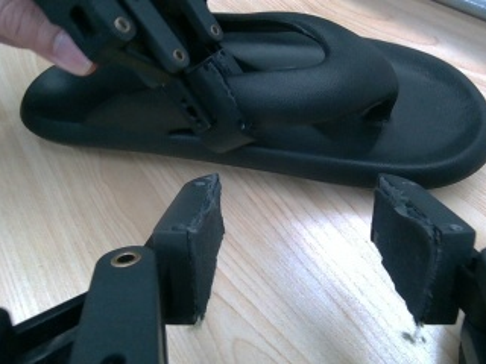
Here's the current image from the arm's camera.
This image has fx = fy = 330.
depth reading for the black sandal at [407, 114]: 0.177 metres
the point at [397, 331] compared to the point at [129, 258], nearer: The point at [129, 258]
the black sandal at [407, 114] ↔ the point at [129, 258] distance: 0.166 metres
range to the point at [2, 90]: 0.286 metres
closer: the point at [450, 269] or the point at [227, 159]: The point at [450, 269]
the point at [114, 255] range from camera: 0.070 metres
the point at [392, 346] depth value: 0.134 metres
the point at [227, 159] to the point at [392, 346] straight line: 0.120 metres
